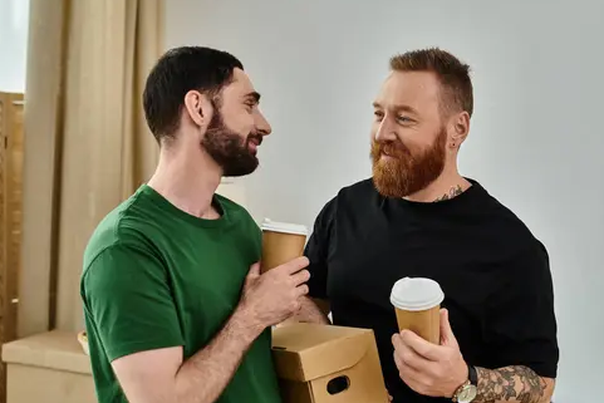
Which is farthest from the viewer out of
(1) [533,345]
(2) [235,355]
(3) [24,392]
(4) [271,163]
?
(4) [271,163]

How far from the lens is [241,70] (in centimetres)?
150

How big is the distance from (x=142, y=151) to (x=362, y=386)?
159 centimetres

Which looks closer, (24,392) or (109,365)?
(109,365)

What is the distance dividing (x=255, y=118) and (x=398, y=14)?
52.5 inches

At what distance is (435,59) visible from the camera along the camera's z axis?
168 centimetres

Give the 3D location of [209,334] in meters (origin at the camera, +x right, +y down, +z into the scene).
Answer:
(-0.16, 0.23, 1.34)

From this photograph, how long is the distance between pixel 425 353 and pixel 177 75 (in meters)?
0.66

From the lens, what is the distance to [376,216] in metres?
1.70

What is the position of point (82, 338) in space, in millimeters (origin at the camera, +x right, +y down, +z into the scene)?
(-660, 411, 2349)

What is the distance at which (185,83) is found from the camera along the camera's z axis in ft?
4.67

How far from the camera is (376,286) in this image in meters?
1.62

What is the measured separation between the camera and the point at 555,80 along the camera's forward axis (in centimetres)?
246

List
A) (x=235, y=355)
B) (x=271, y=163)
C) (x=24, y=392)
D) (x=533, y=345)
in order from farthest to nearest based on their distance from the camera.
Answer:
(x=271, y=163) > (x=24, y=392) > (x=533, y=345) > (x=235, y=355)

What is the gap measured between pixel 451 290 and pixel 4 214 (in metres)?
1.61

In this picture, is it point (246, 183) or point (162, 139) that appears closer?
point (162, 139)

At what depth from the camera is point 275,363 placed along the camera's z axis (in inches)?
56.9

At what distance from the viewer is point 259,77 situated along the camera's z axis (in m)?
2.90

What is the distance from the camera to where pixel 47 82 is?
254cm

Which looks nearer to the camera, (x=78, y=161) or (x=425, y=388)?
(x=425, y=388)

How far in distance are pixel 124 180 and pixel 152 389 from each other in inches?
63.5

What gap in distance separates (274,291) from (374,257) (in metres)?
0.35

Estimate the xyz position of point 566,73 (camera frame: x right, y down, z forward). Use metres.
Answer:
(0.83, -0.40, 2.44)
